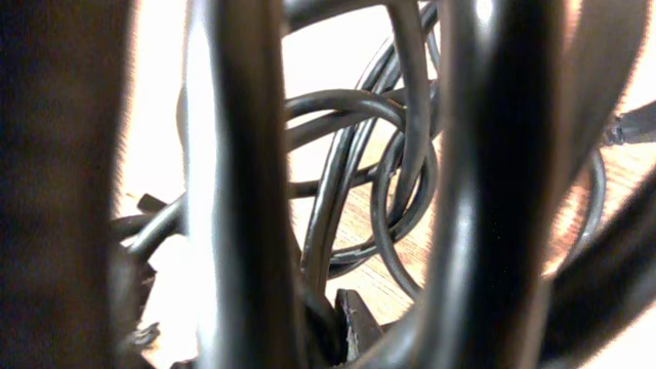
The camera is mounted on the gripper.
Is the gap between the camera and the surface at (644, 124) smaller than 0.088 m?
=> No.
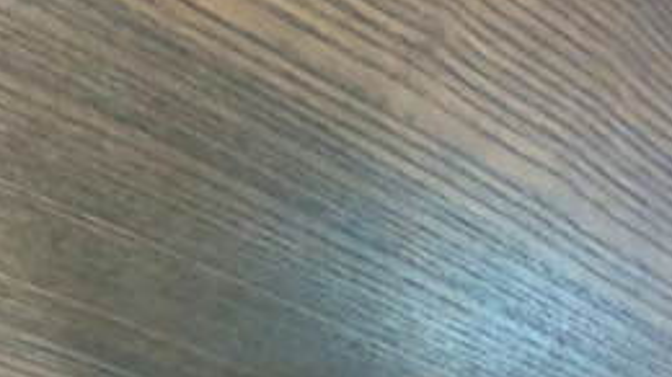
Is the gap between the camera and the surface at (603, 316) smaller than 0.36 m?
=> Yes.
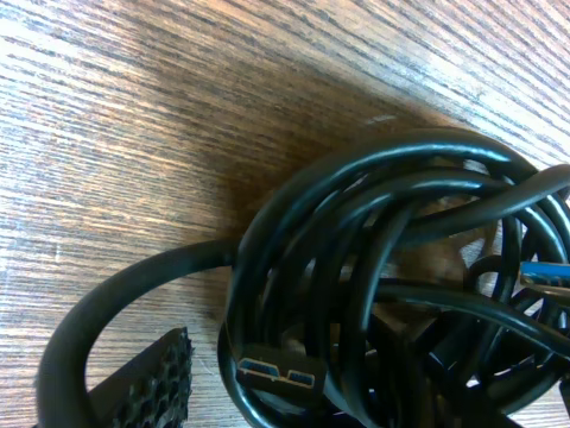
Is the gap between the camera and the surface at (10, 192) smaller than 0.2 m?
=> Yes.
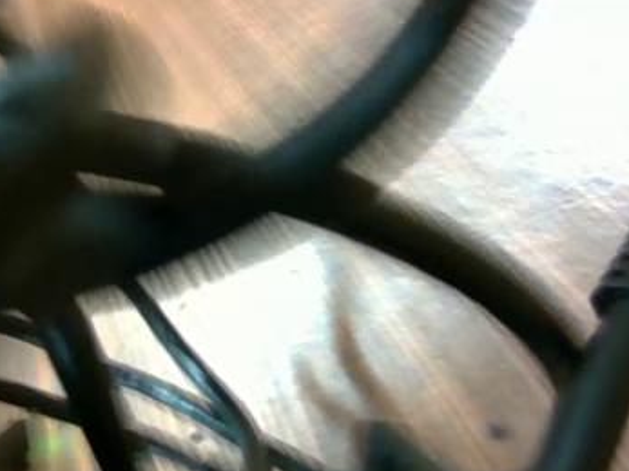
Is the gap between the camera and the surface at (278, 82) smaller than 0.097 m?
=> No.
